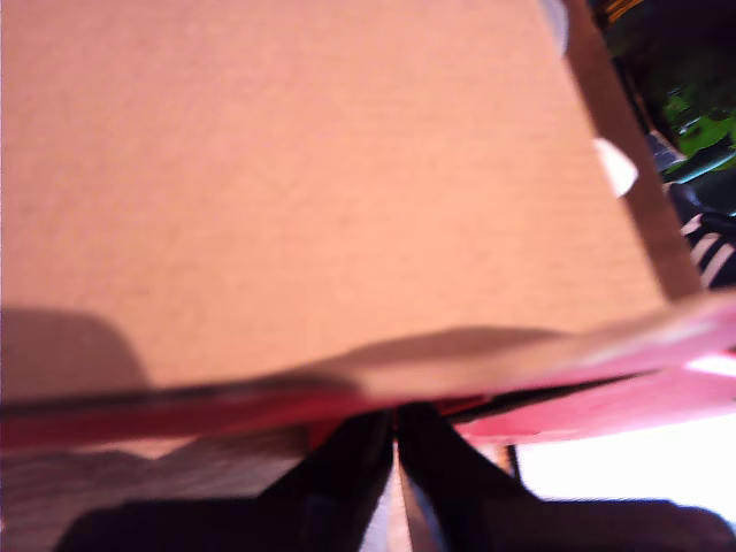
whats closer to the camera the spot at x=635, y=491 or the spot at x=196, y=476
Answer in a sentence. Measured from the camera, the closer of the spot at x=635, y=491 and the spot at x=196, y=476 is the spot at x=196, y=476.
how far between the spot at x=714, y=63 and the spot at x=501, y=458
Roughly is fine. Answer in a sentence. The distance from the spot at x=714, y=63 to the spot at x=501, y=458 is 61 cm.
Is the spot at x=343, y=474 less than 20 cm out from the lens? Yep
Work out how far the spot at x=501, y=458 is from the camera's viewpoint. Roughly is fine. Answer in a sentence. In this image, the depth of the spot at x=501, y=458 is roughly 24 cm.
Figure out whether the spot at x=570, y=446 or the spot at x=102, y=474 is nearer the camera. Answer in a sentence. The nearer to the camera, of the spot at x=102, y=474 and the spot at x=570, y=446, is the spot at x=102, y=474.
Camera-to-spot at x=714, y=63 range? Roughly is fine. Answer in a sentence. The camera sees the spot at x=714, y=63 at a depth of 61 cm.
